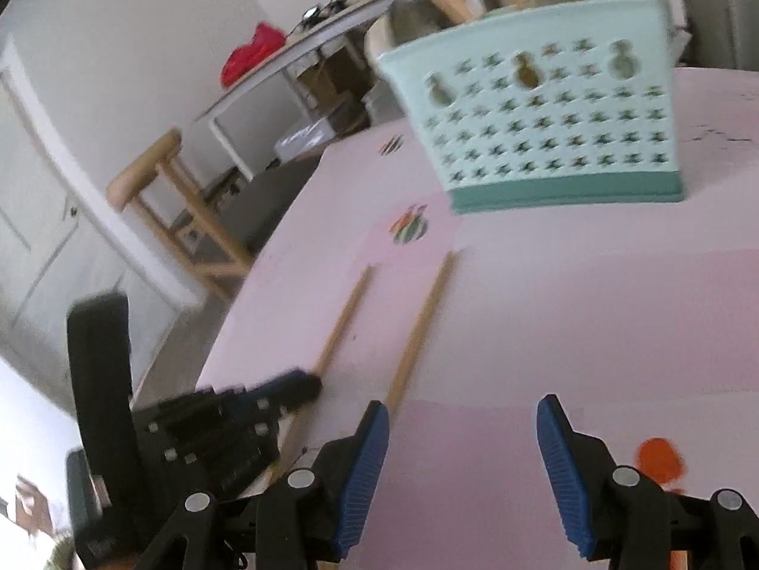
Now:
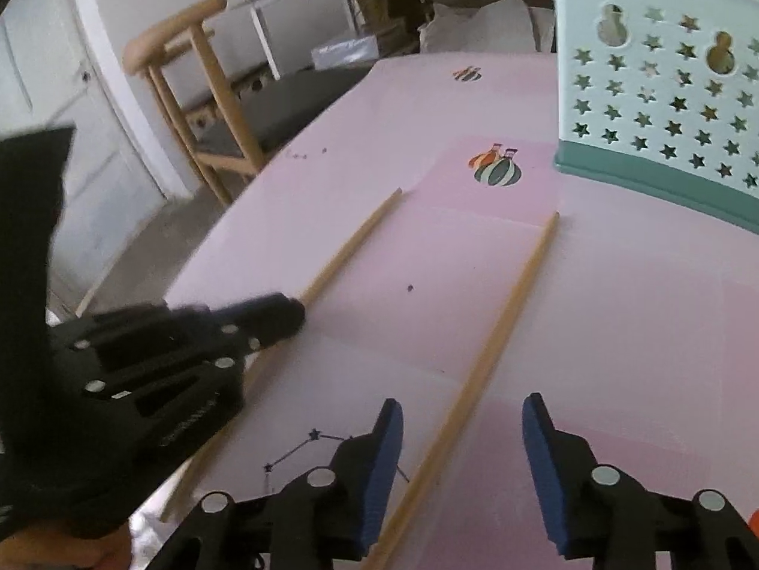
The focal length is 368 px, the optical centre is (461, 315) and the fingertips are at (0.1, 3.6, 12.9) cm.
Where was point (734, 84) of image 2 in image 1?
[549, 91]
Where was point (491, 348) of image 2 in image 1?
[405, 366]
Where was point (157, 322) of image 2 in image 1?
[208, 404]
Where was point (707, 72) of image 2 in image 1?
[523, 92]
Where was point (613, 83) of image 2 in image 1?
[461, 133]
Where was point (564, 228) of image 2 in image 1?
[459, 260]
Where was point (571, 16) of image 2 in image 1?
[409, 97]
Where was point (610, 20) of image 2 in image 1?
[434, 88]
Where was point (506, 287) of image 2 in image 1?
[416, 319]
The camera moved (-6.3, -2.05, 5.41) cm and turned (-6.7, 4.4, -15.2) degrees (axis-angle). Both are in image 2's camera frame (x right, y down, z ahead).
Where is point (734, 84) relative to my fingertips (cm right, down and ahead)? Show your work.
Match in image 1: (549, 91)
Lens distortion: too large to triangulate
Estimated depth ~ 11.8 cm
Right of the camera ~ 13.7 cm
Down from the camera ~ -11.6 cm
From the fingertips = (right, down, depth) - fingertips = (13.7, -11.6, 11.8) - (0.1, 3.6, 12.9) = (13.6, -15.2, -1.1) cm
Would closing now pinch that exact spot? no
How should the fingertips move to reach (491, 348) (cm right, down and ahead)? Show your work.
Match in image 1: (405, 366)
Lens distortion: small
Corrected for the turn = (405, 366) rotated by (6.7, -4.4, 15.2) degrees = (371, 303)
Shift in x = 371 - 491 = -120 px
Pixels from centre = 371 - 461 = -90 px
Depth = (focal length * move right - pixels from centre * move ahead) / shift = (368 * (-6.3) - (-90) * 5.41) / (-120) = (-2318.4 - (-486.9)) / (-120) = -1831.5 / (-120) = 15.3 cm
Right of the camera = (x - centre x) * depth / focal length = (491 - 461) * 15.3 / 368 = 1.2 cm
Down from the camera = (y - centre y) * depth / focal length = (348 - 315) * 15.3 / 368 = 1.4 cm
From the fingertips = (right, down, depth) - fingertips = (1.2, 1.4, 15.3) - (0.1, 3.6, 12.9) = (1.1, -2.2, 2.4) cm
Would closing now pinch that exact spot? no
